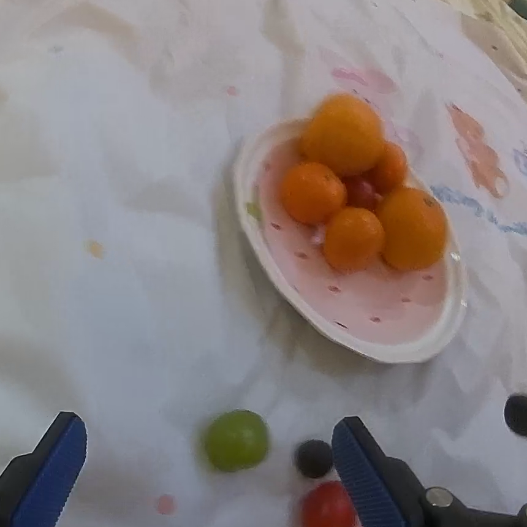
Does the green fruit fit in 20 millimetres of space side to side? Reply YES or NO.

NO

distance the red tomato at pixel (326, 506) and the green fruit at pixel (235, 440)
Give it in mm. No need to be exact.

It comes to 64 millimetres.

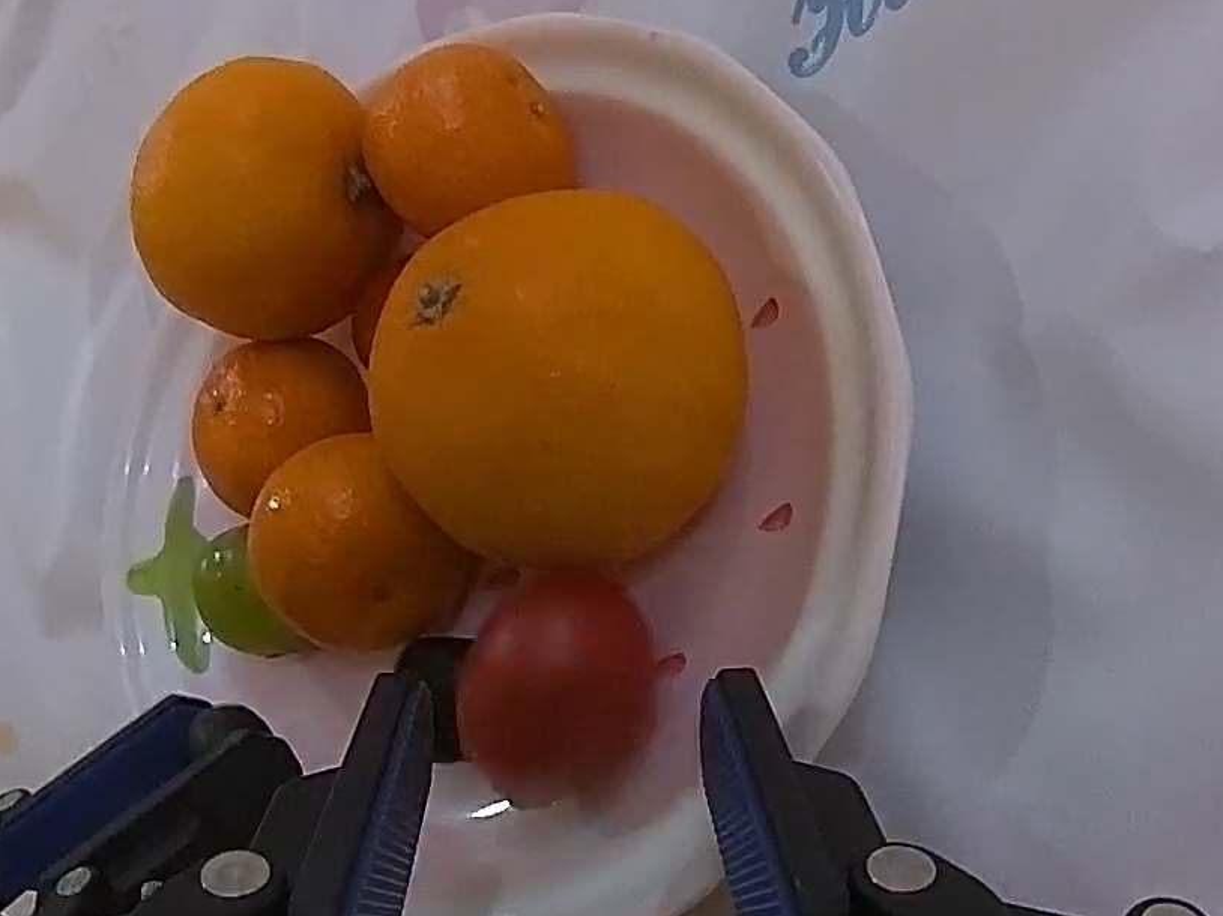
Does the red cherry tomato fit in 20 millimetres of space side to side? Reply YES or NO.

NO

